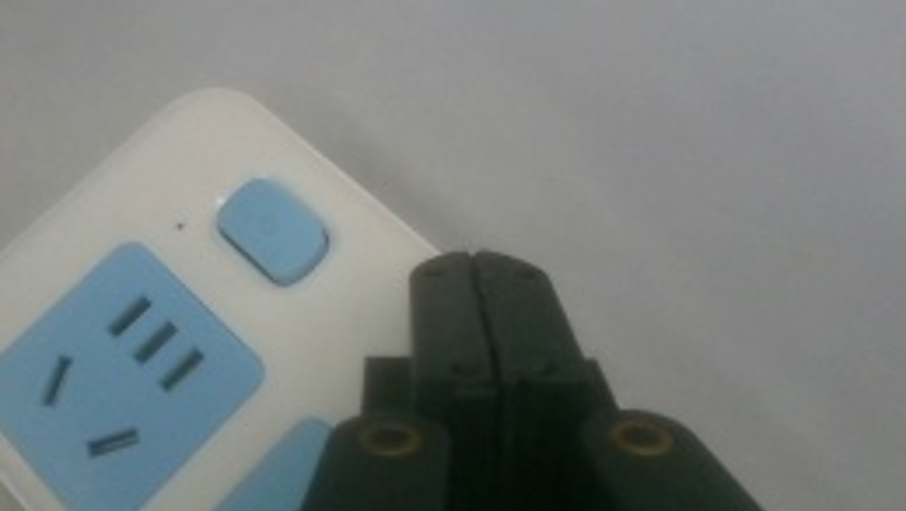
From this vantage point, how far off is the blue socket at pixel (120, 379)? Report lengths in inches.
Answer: About 4.5 inches.
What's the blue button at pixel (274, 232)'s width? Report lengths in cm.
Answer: About 1.2 centimeters.
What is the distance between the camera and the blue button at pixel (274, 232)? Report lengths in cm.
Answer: About 12.1 centimeters.
